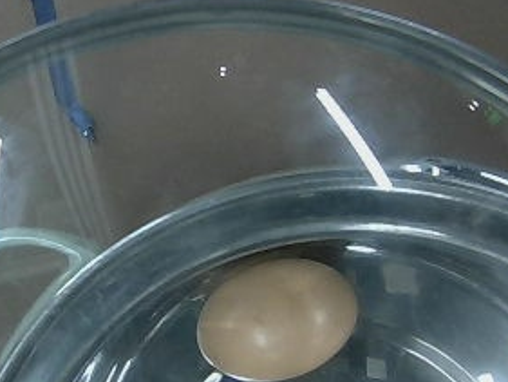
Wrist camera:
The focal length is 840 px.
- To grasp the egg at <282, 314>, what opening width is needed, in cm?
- Approximately 5.2 cm
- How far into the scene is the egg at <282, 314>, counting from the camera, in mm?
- Approximately 266 mm
